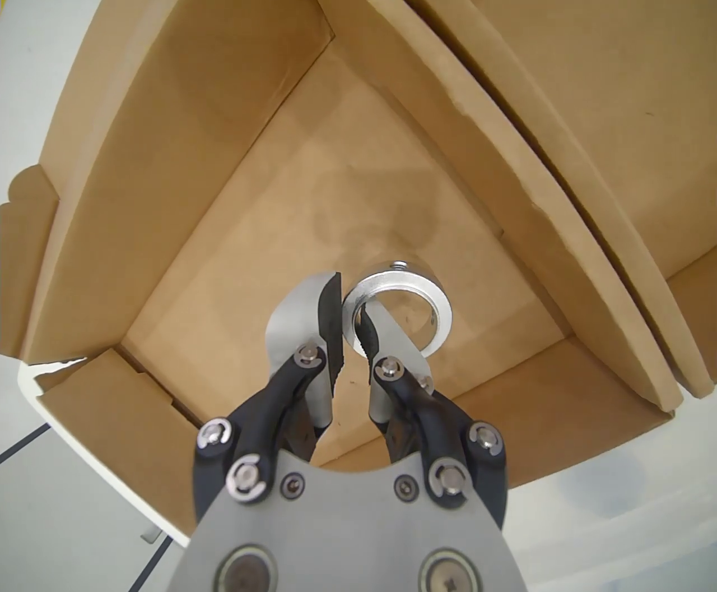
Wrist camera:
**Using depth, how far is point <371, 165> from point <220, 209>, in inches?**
approx. 4 inches

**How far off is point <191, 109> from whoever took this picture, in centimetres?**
approx. 11 centimetres

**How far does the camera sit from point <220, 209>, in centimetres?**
approx. 17 centimetres

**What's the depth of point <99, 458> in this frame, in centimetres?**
approx. 19 centimetres

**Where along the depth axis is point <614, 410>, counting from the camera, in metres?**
approx. 0.10 metres

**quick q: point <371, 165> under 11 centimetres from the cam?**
nope

